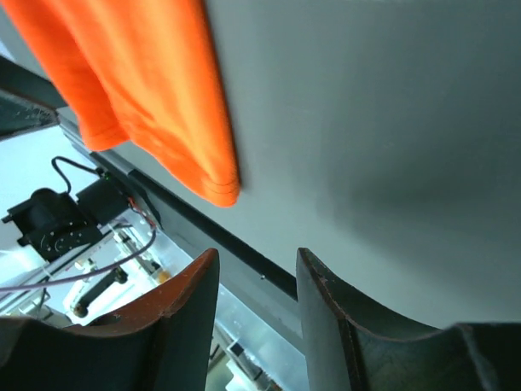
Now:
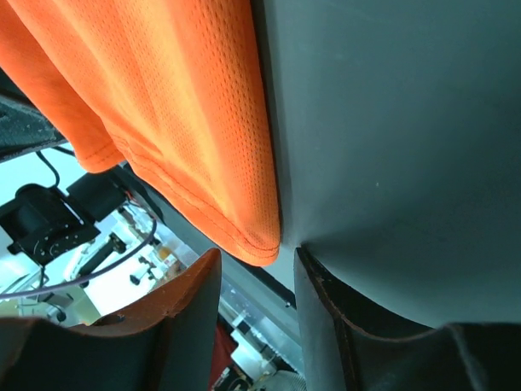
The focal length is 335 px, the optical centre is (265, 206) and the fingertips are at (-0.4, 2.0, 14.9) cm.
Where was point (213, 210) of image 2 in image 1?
[189, 161]
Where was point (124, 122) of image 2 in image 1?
[127, 95]
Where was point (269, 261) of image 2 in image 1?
[230, 200]
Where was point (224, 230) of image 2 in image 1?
[196, 176]
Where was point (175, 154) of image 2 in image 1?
[164, 116]
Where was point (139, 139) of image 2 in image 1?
[138, 109]
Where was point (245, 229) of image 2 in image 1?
[210, 169]
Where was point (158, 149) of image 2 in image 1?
[152, 117]
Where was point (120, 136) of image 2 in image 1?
[124, 111]
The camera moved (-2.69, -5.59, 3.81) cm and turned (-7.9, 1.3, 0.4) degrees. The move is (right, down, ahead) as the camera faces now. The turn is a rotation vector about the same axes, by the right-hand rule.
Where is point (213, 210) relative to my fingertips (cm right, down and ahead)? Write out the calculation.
In image 1: (189, 161)
Lens distortion: small
Without the rotation = (189, 161) rotated by (7.9, -1.3, -0.4) degrees = (178, 113)
Disparity in y = 113 − 210 = -97 px
Pixels from centre = 113 − 206 = -93 px
Depth = (focal length × move down − pixels from centre × move ahead) / disparity = (335 × (-5.59) − (-93) × 3.81) / (-97) = (-1872.65 − (-354.33)) / (-97) = -1518.32 / (-97) = 15.7 cm
Right of the camera = (x − centre x) × depth / focal length = (213 − 265) × 15.7 / 335 = -2.4 cm
Down from the camera = (y − centre y) × depth / focal length = (210 − 206) × 15.7 / 335 = 0.2 cm
Offset = (right, down, depth) − fingertips = (-2.4, 0.2, 15.7) − (-0.4, 2.0, 14.9) = (-2.0, -1.8, 0.8) cm
Between the fingers? no
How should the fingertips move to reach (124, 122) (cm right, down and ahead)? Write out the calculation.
In image 1: (127, 95)
Lens distortion: small
Without the rotation = (127, 95) rotated by (7.9, -1.3, -0.4) degrees = (109, 41)
Disparity in y = 41 − 122 = -81 px
Pixels from centre = 41 − 206 = -165 px
Depth = (focal length × move down − pixels from centre × move ahead) / disparity = (335 × (-5.59) − (-165) × 3.81) / (-81) = (-1872.65 − (-628.65)) / (-81) = -1244 / (-81) = 15.4 cm
Right of the camera = (x − centre x) × depth / focal length = (124 − 265) × 15.4 / 335 = -6.5 cm
Down from the camera = (y − centre y) × depth / focal length = (122 − 206) × 15.4 / 335 = -3.9 cm
Offset = (right, down, depth) − fingertips = (-6.5, -3.9, 15.4) − (-0.4, 2.0, 14.9) = (-6.1, -5.9, 0.5) cm
Between the fingers? no
